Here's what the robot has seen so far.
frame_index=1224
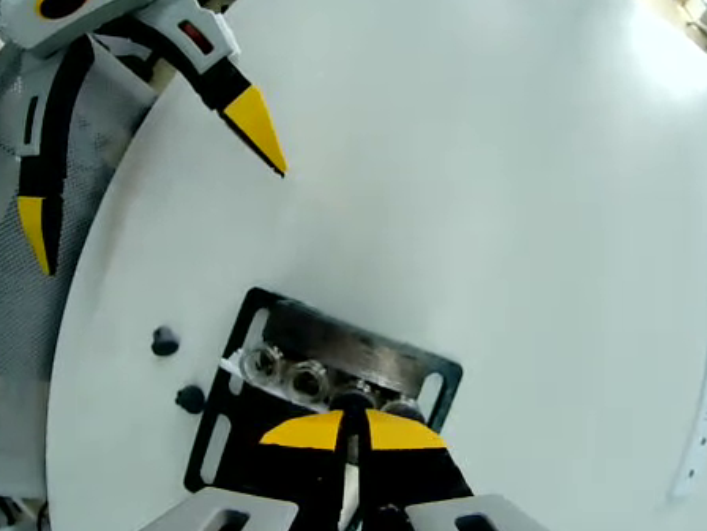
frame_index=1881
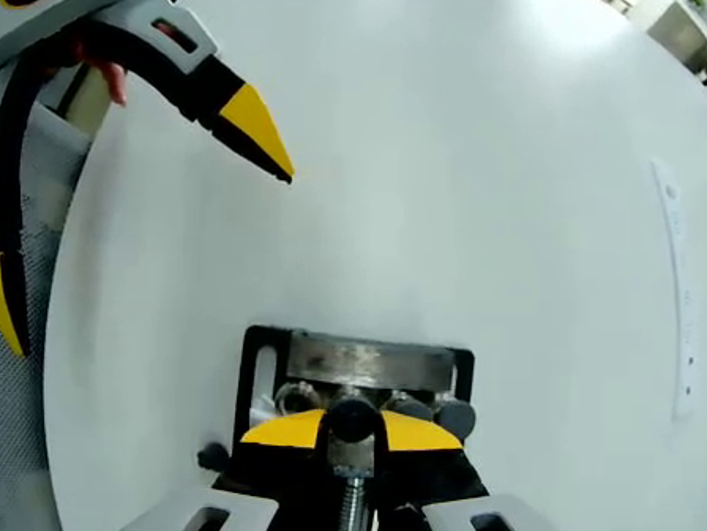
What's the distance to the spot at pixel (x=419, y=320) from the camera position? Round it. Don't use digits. twenty centimetres
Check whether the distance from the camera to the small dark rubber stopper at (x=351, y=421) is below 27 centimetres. yes
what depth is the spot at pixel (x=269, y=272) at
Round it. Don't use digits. twenty centimetres
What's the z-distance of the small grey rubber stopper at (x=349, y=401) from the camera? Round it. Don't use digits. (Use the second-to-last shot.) thirteen centimetres
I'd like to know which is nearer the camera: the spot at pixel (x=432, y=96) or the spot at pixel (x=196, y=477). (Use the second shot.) the spot at pixel (x=196, y=477)
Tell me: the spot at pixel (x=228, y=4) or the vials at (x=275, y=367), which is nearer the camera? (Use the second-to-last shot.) the vials at (x=275, y=367)
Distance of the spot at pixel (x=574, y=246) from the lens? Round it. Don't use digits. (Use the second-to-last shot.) twenty centimetres
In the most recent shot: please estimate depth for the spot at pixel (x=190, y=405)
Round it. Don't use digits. seventeen centimetres
